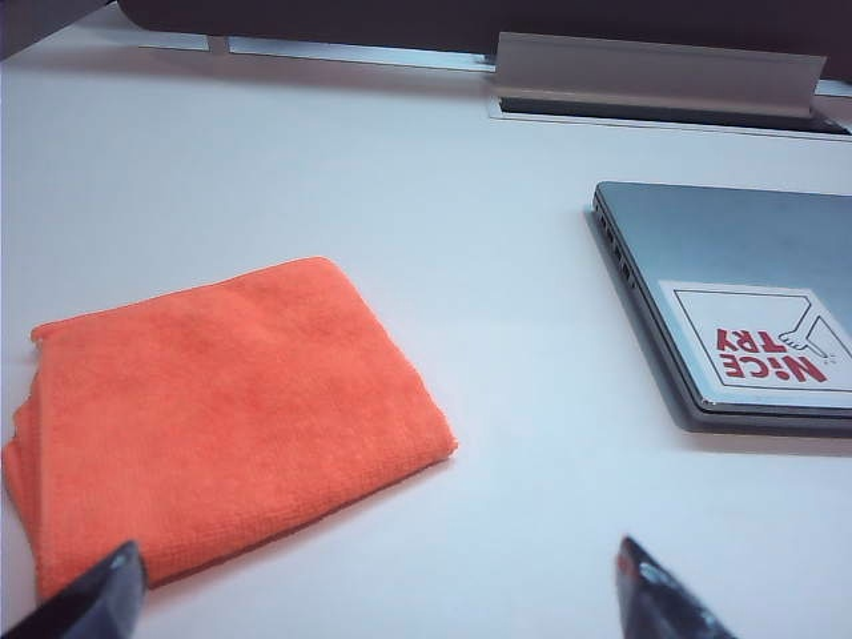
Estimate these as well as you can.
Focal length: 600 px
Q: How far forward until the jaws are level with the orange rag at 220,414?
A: Still 13.8 cm.
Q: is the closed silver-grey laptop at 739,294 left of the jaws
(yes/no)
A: no
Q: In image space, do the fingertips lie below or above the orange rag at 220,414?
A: In the photo, the fingertips are below the orange rag at 220,414.
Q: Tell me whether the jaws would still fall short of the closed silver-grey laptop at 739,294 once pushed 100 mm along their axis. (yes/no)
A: yes
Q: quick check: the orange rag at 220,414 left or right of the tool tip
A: Confirmed: left.
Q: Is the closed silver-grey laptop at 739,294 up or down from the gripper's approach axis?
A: Shift down.
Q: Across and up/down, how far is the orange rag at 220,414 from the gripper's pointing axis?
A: It's 8.3 cm to the left and 7.9 cm down in the gripper's frame.
